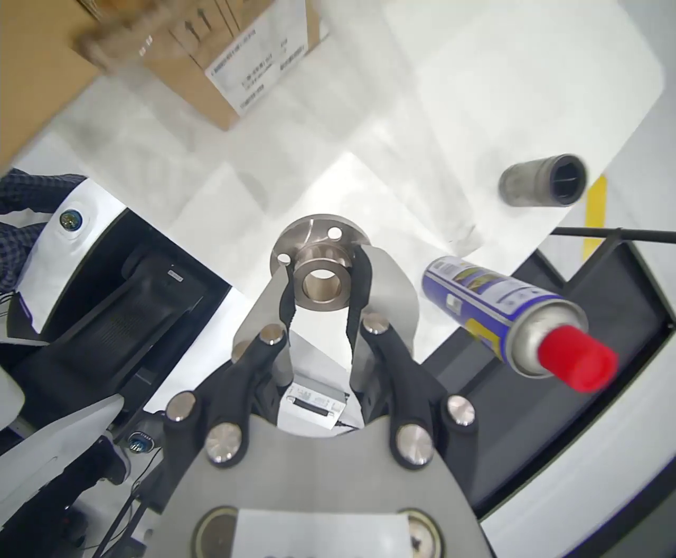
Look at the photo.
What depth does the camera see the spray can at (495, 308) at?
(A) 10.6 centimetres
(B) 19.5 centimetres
B
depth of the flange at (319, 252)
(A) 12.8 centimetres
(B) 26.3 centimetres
A
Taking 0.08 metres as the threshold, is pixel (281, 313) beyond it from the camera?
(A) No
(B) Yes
B
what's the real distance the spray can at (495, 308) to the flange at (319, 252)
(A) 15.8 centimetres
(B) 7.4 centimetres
A
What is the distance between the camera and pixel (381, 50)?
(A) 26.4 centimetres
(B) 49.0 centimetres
A
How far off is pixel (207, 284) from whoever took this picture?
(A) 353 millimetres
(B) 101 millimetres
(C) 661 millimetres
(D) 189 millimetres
C
